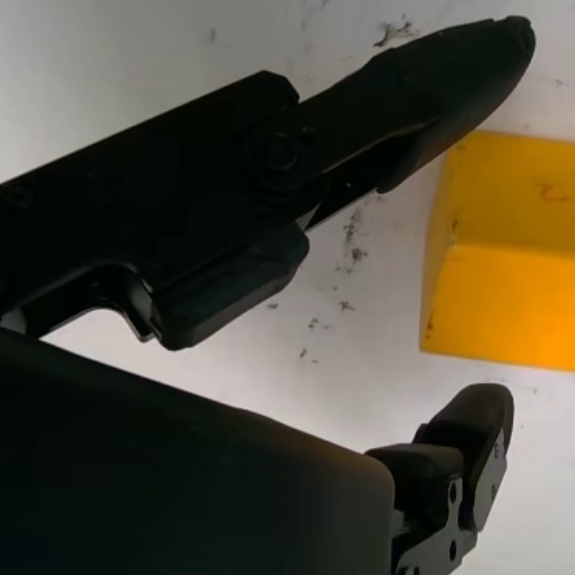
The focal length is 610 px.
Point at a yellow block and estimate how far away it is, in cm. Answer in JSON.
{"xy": [537, 249], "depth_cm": 14.2}
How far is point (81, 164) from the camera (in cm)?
7.8
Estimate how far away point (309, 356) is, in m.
0.272
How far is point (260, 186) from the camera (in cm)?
8.5
